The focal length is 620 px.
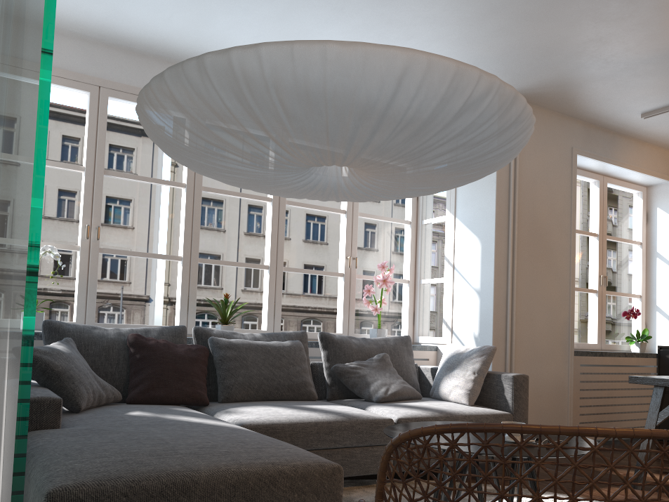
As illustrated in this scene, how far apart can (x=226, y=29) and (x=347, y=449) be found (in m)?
2.73

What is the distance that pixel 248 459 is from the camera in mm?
2036

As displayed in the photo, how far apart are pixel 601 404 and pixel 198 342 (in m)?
3.57

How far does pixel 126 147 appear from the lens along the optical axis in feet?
187

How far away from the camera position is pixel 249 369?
12.3ft

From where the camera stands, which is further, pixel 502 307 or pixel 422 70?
pixel 502 307

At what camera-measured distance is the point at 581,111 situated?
17.2 feet

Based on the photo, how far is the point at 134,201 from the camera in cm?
5659

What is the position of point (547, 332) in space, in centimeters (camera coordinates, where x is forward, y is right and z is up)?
(503, 174, -66)

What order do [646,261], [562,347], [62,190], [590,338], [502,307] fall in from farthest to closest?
[62,190], [590,338], [646,261], [562,347], [502,307]

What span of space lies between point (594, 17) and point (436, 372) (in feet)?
8.06

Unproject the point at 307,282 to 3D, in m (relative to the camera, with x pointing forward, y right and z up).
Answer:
(54.22, -2.33, -2.78)

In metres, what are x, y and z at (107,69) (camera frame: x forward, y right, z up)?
(4.33, -1.55, 1.23)

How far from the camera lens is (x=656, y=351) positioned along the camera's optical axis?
6.02m

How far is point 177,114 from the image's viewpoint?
79.7 inches

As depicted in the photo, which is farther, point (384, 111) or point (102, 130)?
point (102, 130)

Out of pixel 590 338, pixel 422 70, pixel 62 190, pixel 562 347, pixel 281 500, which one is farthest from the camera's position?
pixel 62 190

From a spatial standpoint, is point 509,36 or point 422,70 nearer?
point 422,70

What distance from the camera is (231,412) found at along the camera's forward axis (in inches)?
128

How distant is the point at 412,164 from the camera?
218 cm

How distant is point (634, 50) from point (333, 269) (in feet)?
165

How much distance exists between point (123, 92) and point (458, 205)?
2.71 m

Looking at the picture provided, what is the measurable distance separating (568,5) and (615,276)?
50187 millimetres
